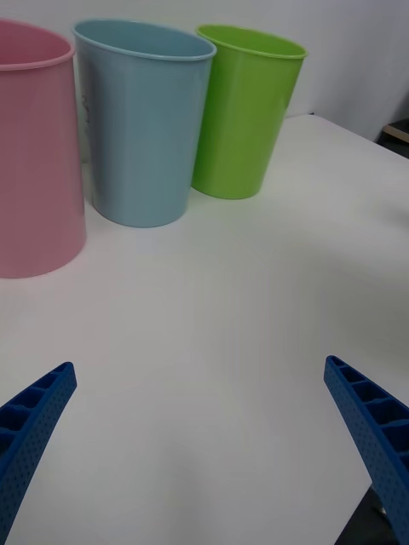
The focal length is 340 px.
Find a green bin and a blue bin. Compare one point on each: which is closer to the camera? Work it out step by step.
Green bin: pixel (250, 88), depth ≈ 44.7 cm
Blue bin: pixel (144, 103), depth ≈ 36.3 cm
Depths: 36.3 < 44.7
Closer to the camera: blue bin
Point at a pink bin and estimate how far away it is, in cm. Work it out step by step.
Location: (42, 203)
Opposite edges: (42, 29), (42, 272)
Size in the image = 272 - 29 = 243 px
Physical size ≈ 25.4 cm
Depth = focal length × physical size / size in the image = 340 × 25.4 / 243 = 35.5 cm
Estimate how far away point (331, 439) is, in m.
0.307
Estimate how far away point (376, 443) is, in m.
0.103
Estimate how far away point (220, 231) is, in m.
0.510
